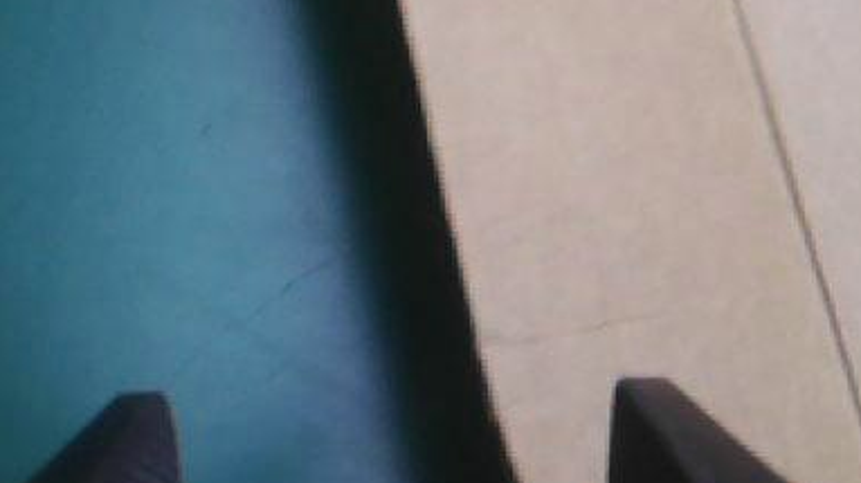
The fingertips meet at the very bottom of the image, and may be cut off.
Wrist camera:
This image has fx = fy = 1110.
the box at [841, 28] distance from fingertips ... 18 cm
